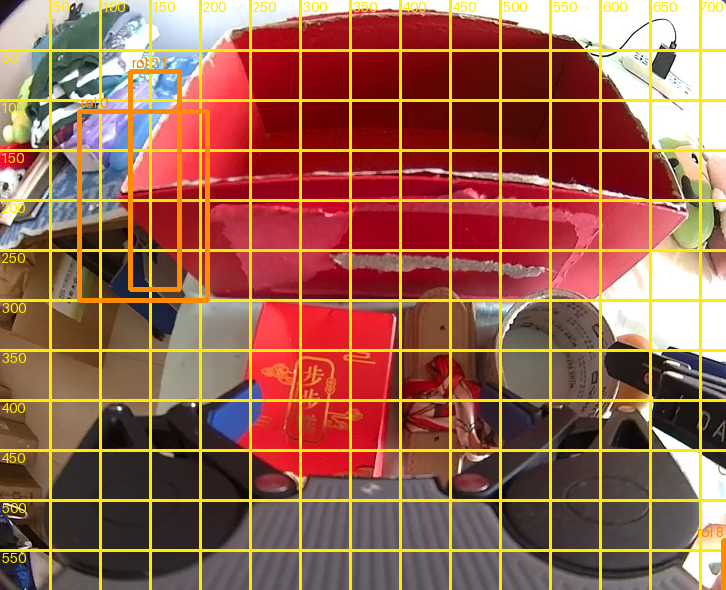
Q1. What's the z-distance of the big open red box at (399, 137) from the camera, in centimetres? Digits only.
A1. 30.2

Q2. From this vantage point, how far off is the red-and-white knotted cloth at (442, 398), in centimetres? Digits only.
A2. 18.7

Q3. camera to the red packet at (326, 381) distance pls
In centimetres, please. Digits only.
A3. 18.7

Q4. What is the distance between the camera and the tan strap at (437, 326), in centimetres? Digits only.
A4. 20.7

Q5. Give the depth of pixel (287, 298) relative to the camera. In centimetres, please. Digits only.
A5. 25.1

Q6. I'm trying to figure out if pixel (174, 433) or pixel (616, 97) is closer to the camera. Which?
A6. pixel (174, 433)

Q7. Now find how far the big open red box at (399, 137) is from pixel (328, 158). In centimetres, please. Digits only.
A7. 7.2

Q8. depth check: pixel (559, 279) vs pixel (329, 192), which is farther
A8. pixel (559, 279)

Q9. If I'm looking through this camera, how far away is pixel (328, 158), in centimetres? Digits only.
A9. 29.4

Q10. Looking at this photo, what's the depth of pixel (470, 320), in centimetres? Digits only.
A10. 20.8

